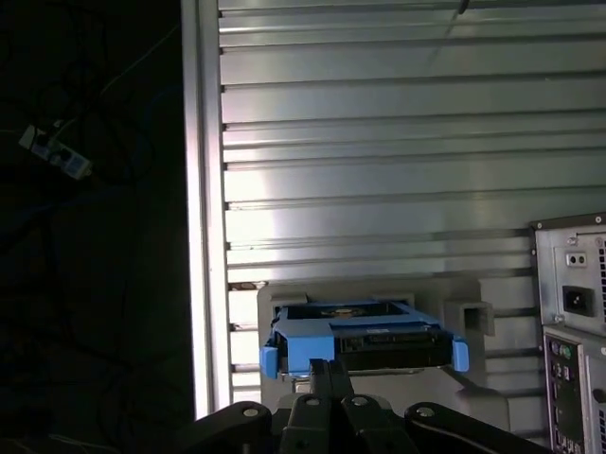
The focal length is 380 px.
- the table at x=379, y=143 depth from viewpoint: 38 centimetres
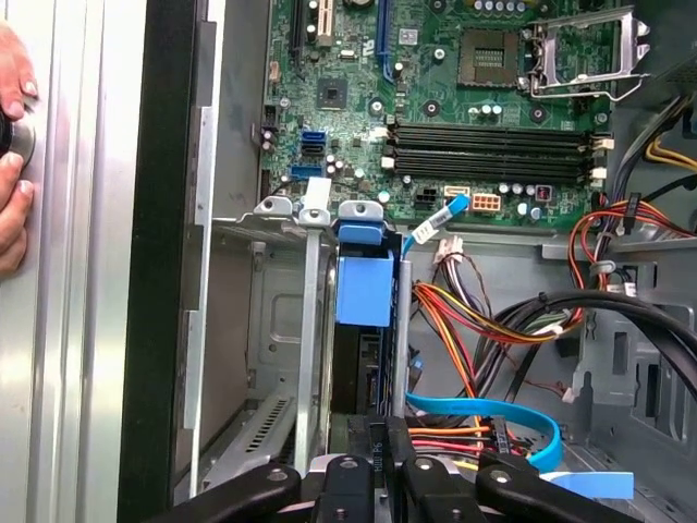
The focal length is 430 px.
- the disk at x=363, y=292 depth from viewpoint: 17 centimetres
